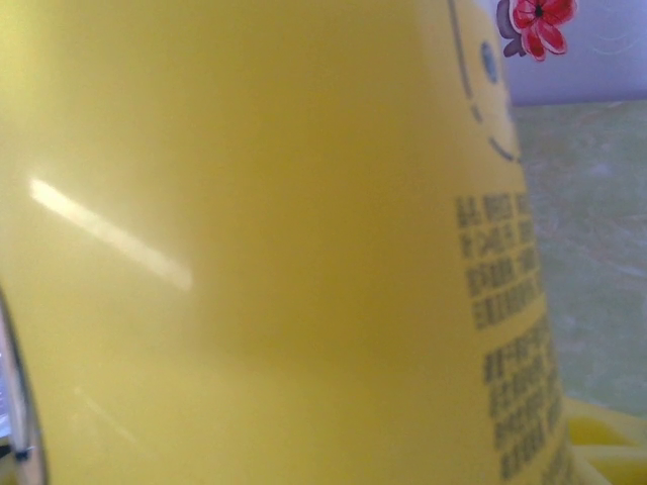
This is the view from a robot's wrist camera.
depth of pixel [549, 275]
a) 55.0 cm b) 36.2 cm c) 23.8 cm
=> b
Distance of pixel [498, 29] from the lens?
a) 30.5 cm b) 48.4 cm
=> b
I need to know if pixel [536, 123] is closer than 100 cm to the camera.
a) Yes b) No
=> a
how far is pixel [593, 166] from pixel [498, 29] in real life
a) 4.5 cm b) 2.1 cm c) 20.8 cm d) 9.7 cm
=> c
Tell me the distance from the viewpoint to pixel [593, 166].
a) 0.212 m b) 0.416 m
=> b
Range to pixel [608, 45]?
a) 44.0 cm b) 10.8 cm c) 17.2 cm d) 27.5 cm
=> a
